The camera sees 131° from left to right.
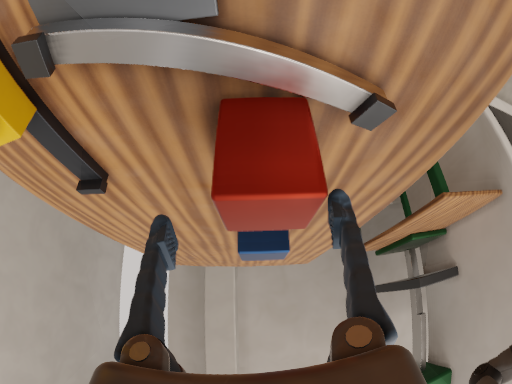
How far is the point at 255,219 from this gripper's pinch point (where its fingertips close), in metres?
0.007

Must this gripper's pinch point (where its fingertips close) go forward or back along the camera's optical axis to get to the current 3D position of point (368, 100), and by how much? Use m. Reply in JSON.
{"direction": "back", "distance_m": 0.018}

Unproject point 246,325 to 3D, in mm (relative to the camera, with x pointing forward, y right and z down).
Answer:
(2164, -105, 1476)

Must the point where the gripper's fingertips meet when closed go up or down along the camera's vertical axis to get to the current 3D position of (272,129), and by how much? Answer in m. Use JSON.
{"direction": "up", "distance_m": 0.070}

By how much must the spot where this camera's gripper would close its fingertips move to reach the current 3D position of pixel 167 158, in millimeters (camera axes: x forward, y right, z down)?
(94, -108, -65)

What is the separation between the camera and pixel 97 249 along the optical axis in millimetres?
2428

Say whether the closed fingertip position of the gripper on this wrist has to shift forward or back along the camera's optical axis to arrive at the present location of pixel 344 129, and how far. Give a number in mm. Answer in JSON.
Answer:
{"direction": "forward", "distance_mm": 52}

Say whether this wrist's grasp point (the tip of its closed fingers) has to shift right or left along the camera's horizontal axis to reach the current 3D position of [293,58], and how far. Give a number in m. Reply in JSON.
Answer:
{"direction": "right", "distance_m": 0.030}

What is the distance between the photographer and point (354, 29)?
0.401 feet

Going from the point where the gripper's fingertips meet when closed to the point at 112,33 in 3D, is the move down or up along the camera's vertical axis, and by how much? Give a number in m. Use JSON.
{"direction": "up", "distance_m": 0.119}

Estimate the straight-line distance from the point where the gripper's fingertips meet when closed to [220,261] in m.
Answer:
0.97

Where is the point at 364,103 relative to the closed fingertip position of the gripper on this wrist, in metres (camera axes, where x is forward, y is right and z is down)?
(-0.014, 0.096, -0.096)

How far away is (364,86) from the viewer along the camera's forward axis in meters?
0.15

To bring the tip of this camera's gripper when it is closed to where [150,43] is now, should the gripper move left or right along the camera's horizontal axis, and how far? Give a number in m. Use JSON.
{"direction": "left", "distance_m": 0.061}

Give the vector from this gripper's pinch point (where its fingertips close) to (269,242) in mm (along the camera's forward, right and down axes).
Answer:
(154, 26, 54)

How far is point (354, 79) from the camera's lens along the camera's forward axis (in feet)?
0.49

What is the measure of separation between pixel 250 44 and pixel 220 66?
0.03m

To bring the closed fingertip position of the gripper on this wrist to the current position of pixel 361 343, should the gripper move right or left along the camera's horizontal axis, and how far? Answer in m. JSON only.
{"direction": "right", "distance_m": 0.038}

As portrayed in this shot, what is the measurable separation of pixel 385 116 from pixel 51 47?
26.9cm

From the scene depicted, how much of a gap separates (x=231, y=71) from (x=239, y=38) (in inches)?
0.97
